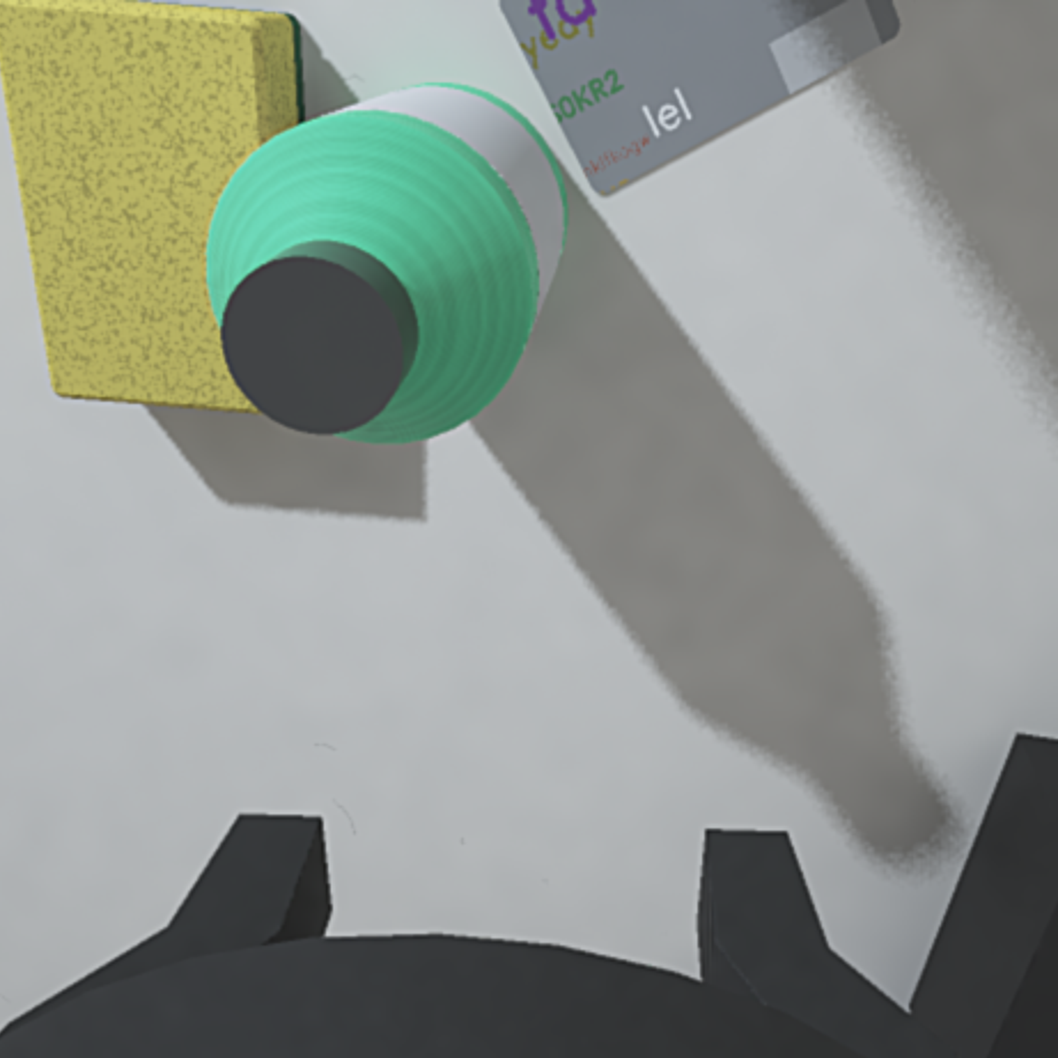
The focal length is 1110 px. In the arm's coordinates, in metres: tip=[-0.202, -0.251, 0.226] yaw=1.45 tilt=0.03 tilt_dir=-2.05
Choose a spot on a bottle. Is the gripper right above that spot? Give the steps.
Bottle: at (386, 262)
Going straight down, the gripper lands at: (602, 355)
Gap right in the picture: about -0.033 m
Gap up in the picture: about 0.048 m
Picture right, in the arm's axes = (cos(yaw), sin(yaw)) = (cos(1.45), sin(1.45)) = (0.121, 0.993)
Picture up, in the arm's axes = (-sin(yaw), cos(yaw)) = (-0.993, 0.121)
Move = gap right * picture right + gap up * picture up = -0.033 * (0.121, 0.993) + 0.048 * (-0.993, 0.121) = (-0.052, -0.027) m
Target = tip + move = (-0.202, -0.251) + (-0.052, -0.027) = (-0.254, -0.278) m
Distance to move = sqrt((-0.052)^2 + (-0.027)^2) = 0.059 m
Lined up (within 0.02 m)? 0.059 >= 0.02, so no
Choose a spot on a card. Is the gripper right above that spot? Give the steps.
Card: at (680, 67)
Going straight down, the gripper lands at: (602, 355)
Gap right in the picture: about 0.018 m
Gap up in the picture: about 0.075 m
Picture right, in the arm's axes = (cos(yaw), sin(yaw)) = (cos(1.45), sin(1.45)) = (0.121, 0.993)
Picture up, in the arm's axes = (-sin(yaw), cos(yaw)) = (-0.993, 0.121)
Move = gap right * picture right + gap up * picture up = 0.018 * (0.121, 0.993) + 0.075 * (-0.993, 0.121) = (-0.072, 0.027) m
Target = tip + move = (-0.202, -0.251) + (-0.072, 0.027) = (-0.274, -0.224) m
Distance to move = sqrt((-0.072)^2 + 0.027^2) = 0.077 m
Lined up (within 0.02 m)? 0.077 >= 0.02, so no
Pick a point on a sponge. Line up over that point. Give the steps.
Sponge: at (136, 180)
Going straight down, the gripper lands at: (602, 355)
Gap right in the picture: about -0.111 m
Gap up in the picture: about 0.047 m
Picture right, in the arm's axes = (cos(yaw), sin(yaw)) = (cos(1.45), sin(1.45)) = (0.121, 0.993)
Picture up, in the arm's axes = (-sin(yaw), cos(yaw)) = (-0.993, 0.121)
Move = gap right * picture right + gap up * picture up = -0.111 * (0.121, 0.993) + 0.047 * (-0.993, 0.121) = (-0.060, -0.105) m
Target = tip + move = (-0.202, -0.251) + (-0.060, -0.105) = (-0.262, -0.356) m
Distance to move = sqrt((-0.060)^2 + (-0.105)^2) = 0.121 m
Lined up already (within 0.02 m)? 0.121 >= 0.02, so no
